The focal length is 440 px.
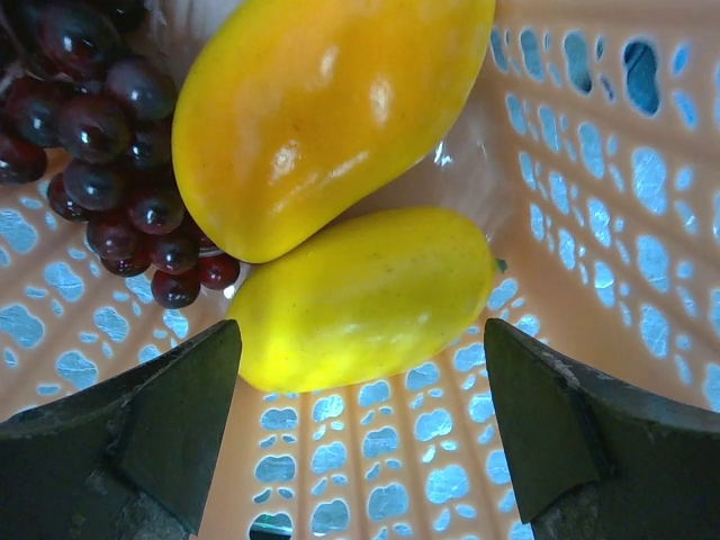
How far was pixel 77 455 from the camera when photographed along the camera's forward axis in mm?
65

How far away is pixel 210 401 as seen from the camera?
0.119 meters

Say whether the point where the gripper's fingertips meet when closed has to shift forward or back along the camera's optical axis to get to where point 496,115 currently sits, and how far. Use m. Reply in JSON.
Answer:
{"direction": "forward", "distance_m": 0.027}

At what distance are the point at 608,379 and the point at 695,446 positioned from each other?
4.0 cm

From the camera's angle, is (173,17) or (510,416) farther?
(173,17)

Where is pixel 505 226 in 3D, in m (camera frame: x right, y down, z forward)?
(0.065, -0.020, 0.205)

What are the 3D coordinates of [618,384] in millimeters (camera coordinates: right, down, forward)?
(52, 24, 89)

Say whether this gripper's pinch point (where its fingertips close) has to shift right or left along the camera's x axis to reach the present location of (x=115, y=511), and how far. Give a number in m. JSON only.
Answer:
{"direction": "left", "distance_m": 0.041}

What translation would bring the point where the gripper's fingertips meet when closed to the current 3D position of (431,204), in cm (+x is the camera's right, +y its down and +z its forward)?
(3.1, -4.9, 4.9)

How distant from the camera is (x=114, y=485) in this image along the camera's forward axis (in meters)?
0.074

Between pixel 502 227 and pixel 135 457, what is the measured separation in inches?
6.80

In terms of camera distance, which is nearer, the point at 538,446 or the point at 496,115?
the point at 538,446

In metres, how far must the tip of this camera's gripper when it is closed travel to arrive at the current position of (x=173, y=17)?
0.128

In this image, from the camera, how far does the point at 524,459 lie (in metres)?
0.110

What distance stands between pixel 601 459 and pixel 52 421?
0.091 m

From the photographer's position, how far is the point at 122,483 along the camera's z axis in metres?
0.076

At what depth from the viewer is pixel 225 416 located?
0.131 metres

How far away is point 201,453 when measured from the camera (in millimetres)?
113

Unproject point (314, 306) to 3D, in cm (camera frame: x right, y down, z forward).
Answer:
(-2.0, 1.4, 16.5)

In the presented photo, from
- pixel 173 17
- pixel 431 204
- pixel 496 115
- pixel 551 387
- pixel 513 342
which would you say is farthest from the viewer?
pixel 431 204

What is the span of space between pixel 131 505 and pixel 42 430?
0.087 ft

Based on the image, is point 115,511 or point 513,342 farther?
point 513,342

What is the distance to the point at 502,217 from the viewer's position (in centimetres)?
20.3

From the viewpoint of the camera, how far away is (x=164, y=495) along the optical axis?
0.302 ft

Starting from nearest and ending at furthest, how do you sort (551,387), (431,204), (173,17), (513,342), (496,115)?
(551,387) → (513,342) → (173,17) → (496,115) → (431,204)

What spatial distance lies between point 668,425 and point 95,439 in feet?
0.283

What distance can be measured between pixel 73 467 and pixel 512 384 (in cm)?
9.9
